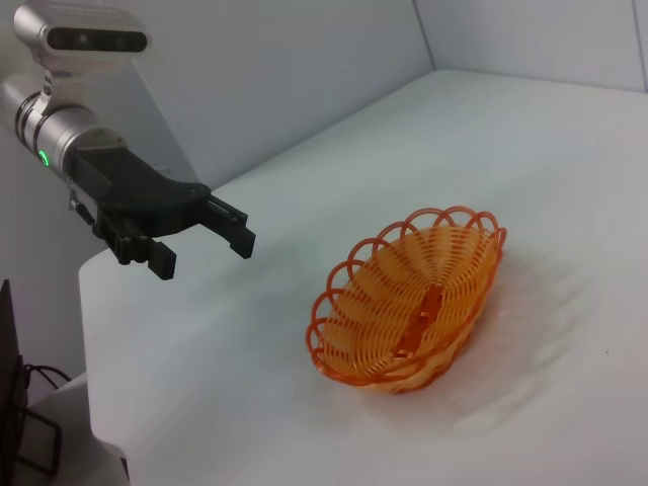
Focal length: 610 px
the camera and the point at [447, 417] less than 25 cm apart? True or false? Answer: false
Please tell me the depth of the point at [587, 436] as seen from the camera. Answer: Close to 32.5 cm.
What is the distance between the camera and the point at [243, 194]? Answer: About 85.3 cm.
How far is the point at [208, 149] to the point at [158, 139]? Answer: Straight line: 24.5 cm.
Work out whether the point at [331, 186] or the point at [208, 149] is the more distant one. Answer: The point at [208, 149] is the farther one.
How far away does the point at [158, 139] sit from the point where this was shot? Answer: About 111.0 cm from the camera.
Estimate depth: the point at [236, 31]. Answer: About 87.1 cm from the camera.
